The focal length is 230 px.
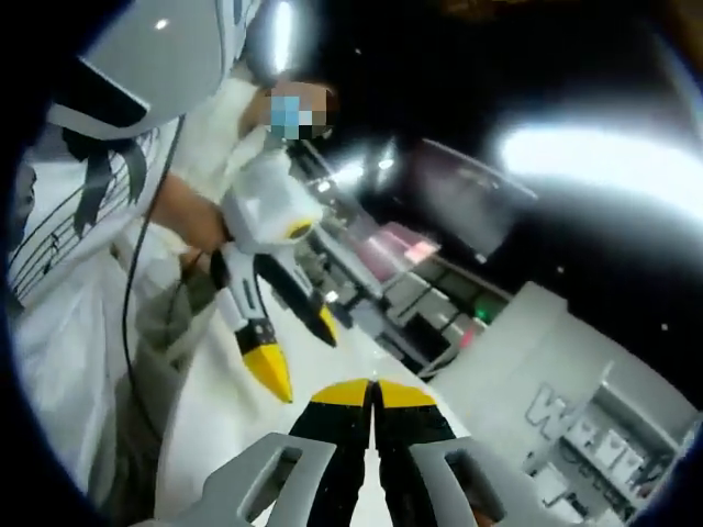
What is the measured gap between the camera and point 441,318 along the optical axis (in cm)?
403.7

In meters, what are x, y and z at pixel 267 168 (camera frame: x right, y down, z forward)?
(-0.073, -0.076, 0.147)

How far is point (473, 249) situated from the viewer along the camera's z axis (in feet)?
2.134

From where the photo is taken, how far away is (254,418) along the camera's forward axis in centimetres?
14.0

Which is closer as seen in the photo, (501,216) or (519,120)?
(501,216)

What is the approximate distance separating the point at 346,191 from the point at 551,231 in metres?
3.774

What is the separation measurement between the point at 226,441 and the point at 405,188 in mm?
909

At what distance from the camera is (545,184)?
70.32 inches

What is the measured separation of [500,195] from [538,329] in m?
2.526

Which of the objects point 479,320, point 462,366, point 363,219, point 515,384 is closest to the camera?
point 515,384

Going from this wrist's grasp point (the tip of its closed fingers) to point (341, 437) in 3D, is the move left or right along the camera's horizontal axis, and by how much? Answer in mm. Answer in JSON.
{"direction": "left", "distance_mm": 19}

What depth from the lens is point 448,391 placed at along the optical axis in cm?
245.1

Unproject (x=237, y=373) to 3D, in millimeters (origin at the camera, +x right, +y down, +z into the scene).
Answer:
(-112, 88, 166)

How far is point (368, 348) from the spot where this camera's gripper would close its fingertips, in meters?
0.594

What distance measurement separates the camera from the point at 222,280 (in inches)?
5.82

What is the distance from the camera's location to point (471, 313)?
12.296 ft

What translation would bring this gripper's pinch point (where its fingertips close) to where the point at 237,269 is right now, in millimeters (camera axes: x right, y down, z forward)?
(-110, -57, 31)

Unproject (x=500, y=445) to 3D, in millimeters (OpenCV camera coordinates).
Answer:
(1474, 1916, 1721)

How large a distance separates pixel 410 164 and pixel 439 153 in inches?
5.53

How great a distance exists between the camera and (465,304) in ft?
12.859

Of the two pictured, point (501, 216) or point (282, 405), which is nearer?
point (282, 405)

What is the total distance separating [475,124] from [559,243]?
170.8 cm

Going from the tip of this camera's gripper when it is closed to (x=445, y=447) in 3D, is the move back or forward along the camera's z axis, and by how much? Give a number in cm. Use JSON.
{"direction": "back", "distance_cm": 7.7}

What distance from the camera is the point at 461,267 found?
4306 millimetres

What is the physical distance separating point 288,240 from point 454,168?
829 mm

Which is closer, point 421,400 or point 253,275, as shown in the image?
point 421,400

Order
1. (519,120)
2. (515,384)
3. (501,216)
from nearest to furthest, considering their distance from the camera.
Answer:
(501,216) < (519,120) < (515,384)
